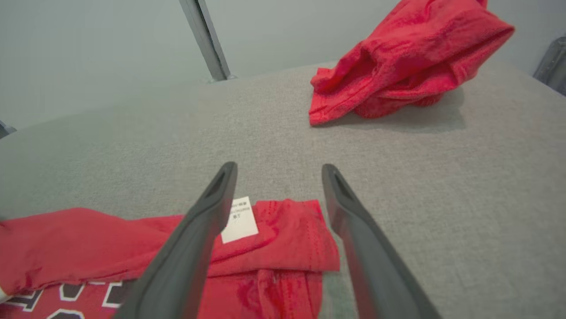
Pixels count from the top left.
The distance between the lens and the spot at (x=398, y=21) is 8.9 inches.
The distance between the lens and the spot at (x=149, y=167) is 9.6 inches.
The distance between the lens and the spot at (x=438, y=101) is 9.1 inches.
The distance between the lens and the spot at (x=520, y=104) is 8.5 inches.
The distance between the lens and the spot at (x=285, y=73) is 14.7 inches.
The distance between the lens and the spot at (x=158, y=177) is 9.0 inches.
